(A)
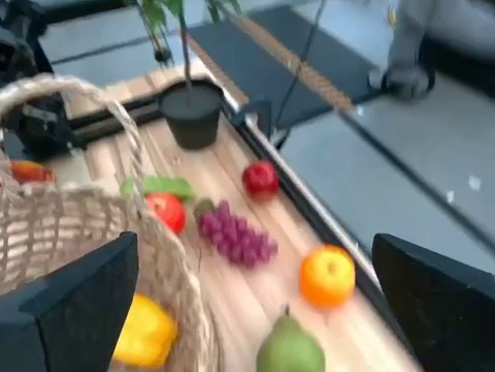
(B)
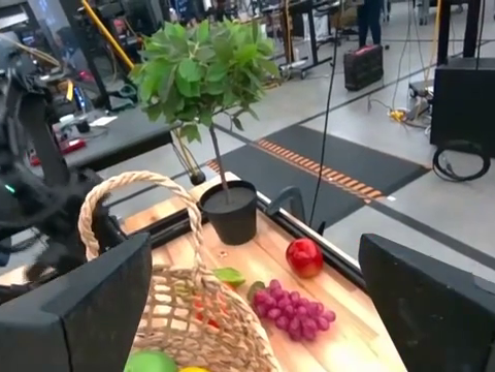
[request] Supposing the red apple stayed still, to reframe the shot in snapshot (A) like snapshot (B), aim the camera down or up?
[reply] up
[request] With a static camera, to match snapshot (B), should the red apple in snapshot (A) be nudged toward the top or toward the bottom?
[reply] toward the bottom
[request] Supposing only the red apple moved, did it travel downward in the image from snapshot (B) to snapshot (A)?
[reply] no
